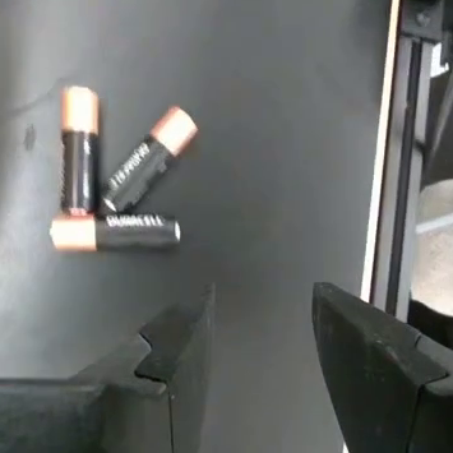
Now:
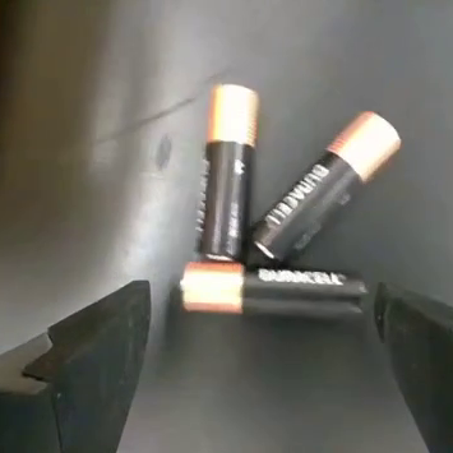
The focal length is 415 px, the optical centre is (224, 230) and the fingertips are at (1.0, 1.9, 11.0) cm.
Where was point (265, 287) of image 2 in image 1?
[111, 230]
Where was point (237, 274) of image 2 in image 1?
[92, 223]
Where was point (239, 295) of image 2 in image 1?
[93, 237]
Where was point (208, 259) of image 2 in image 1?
[70, 214]
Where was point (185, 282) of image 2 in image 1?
[54, 230]
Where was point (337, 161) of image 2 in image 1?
[155, 143]
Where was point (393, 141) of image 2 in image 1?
[192, 128]
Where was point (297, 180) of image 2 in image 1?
[129, 156]
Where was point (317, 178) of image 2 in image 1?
[142, 155]
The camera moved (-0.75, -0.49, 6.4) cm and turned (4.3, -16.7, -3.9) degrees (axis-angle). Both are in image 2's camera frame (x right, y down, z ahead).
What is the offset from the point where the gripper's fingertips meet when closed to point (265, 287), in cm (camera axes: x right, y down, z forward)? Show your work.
Same point in image 1: (111, 230)
Lens distortion: small
Corrected for the turn = (111, 230) rotated by (-4.3, 16.7, 3.9) degrees = (234, 257)
Parallax in x = 234 − 265 = -31 px
Pixels from centre = 234 − 224 = 10 px
Depth = (focal length × move right − pixels from centre × move ahead) / parallax = (415 × (-0.75) − 10 × 6.4) / (-31) = (-311.25 − 64) / (-31) = -375.25 / (-31) = 12.1 cm
Right of the camera = (x − centre x) × depth / focal length = (265 − 224) × 12.1 / 415 = 1.2 cm
Down from the camera = (y − centre y) × depth / focal length = (287 − 230) × 12.1 / 415 = 1.7 cm
From the fingertips = (right, down, depth) − fingertips = (1.2, 1.7, 12.1) − (1.0, 1.9, 11.0) = (0.2, -0.2, 1.1) cm
If I closed now, would that point be between the fingertips? maybe
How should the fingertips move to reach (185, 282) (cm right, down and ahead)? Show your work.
Same point in image 1: (54, 230)
Lens distortion: small
Corrected for the turn = (54, 230) rotated by (-4.3, 16.7, 3.9) degrees = (183, 253)
Parallax in y = 253 − 282 = -29 px
Pixels from centre = 253 − 230 = 23 px
Depth = (focal length × move down − pixels from centre × move ahead) / parallax = (415 × (-0.49) − 23 × 6.4) / (-29) = (-203.35 − 147.2) / (-29) = -350.55 / (-29) = 12.1 cm
Right of the camera = (x − centre x) × depth / focal length = (185 − 224) × 12.1 / 415 = -1.1 cm
Down from the camera = (y − centre y) × depth / focal length = (282 − 230) × 12.1 / 415 = 1.5 cm
From the fingertips = (right, down, depth) − fingertips = (-1.1, 1.5, 12.1) − (1.0, 1.9, 11.0) = (-2.1, -0.4, 1.1) cm
If I closed now, would that point be between the fingertips? maybe
